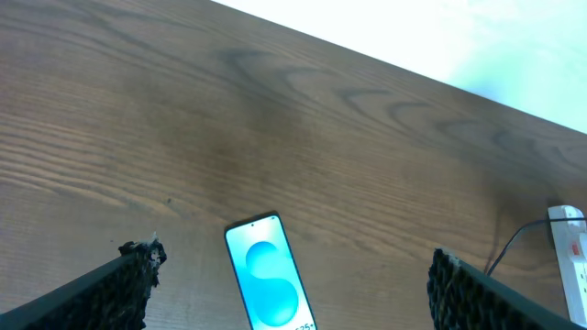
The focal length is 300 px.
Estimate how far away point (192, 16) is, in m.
0.469
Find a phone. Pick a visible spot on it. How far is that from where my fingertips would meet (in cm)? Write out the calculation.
Where the fingertips would meet: at (292, 270), depth: about 9.5 cm
Phone: at (278, 307), depth: about 36.1 cm
Ahead = object depth - fingertip depth = 36.1 - 9.5 = 26.6 cm
Right of the fingertips: about -2.0 cm
Down from the fingertips: about 14.0 cm
Total distance = sqrt(ahead^2 + right^2 + down^2) = sqrt(26.6^2 + (-2.0)^2 + 14.0^2) = 30.1 cm
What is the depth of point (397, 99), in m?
0.546
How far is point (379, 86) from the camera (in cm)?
54.1
